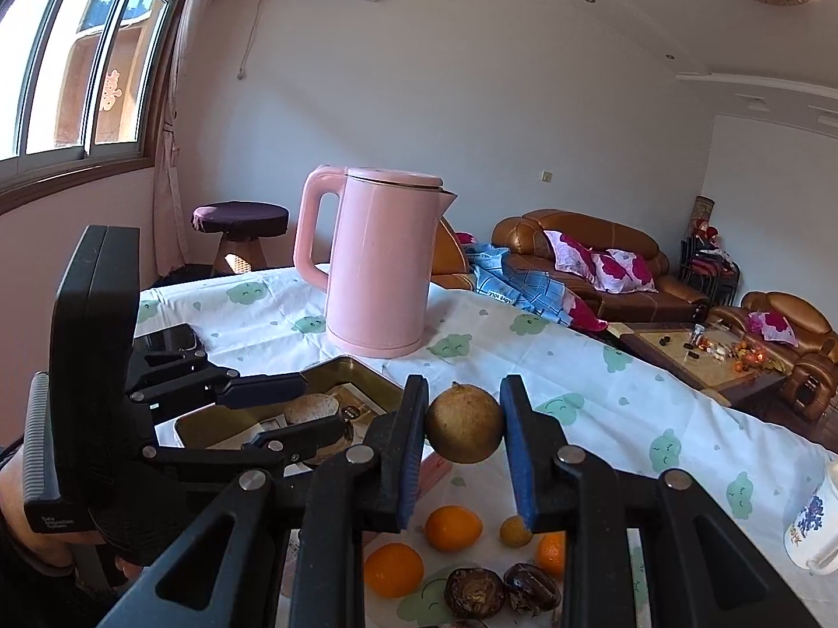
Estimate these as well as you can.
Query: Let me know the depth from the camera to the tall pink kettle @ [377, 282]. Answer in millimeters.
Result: 420 millimeters.
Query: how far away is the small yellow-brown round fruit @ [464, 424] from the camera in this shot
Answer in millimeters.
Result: Close to 98 millimeters.
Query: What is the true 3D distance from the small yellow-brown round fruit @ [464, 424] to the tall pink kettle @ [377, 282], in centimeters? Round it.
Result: It comes to 34 centimeters.
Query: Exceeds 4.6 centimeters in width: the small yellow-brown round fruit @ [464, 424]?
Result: no
